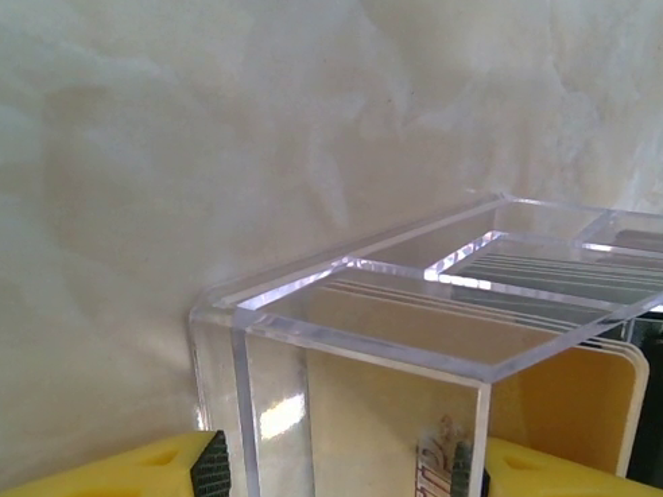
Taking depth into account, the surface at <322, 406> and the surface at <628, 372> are 0.053 meters apart.
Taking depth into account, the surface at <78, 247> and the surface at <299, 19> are 0.052 meters apart.
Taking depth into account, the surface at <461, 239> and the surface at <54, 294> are 0.098 meters apart.
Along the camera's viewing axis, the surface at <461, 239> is 0.139 meters out.
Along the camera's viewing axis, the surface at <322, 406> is 0.100 meters out.
